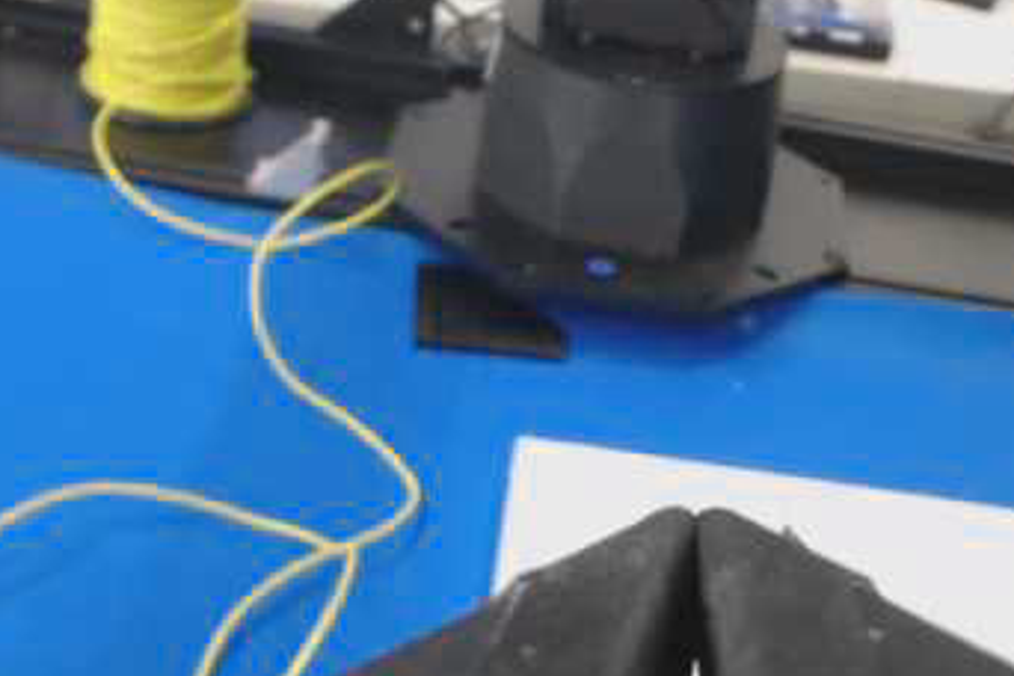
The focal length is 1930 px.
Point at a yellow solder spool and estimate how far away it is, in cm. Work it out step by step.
Location: (173, 7)
Opposite edges: (91, 5), (248, 8)
Span in the image = √((248 − 91)² + (8 − 5)²) = 157 px
Real span ≈ 6.4 cm
Depth = focal length × real span ÷ span in the image = 1930 × 6.4 ÷ 157 = 78.7 cm
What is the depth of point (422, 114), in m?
0.786
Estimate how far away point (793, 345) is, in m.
0.736
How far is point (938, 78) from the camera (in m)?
1.049
